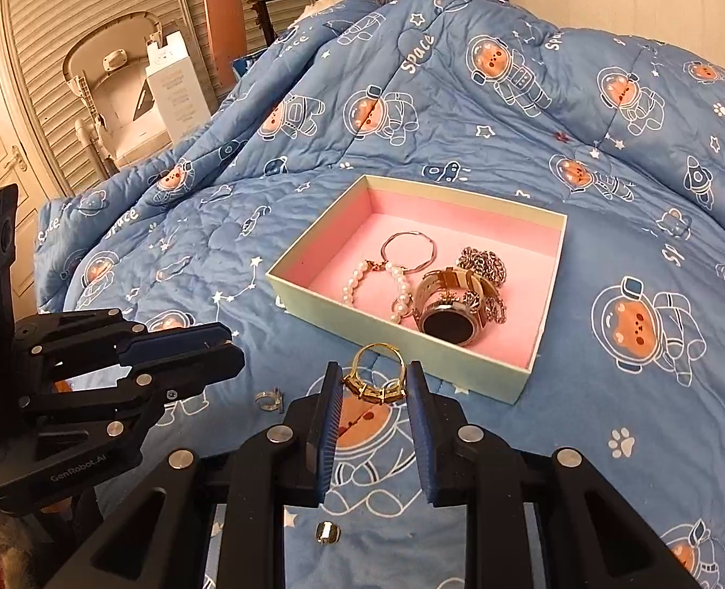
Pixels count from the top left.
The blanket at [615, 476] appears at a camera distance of five inches.
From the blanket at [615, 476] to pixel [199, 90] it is thirty-six inches.
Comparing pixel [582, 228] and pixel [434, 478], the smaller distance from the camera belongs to pixel [434, 478].
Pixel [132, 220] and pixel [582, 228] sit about twenty-four inches from each other.
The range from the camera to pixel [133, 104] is forty-one inches.
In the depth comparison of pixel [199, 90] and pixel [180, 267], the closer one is pixel [180, 267].
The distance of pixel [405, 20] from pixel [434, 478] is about twenty inches.
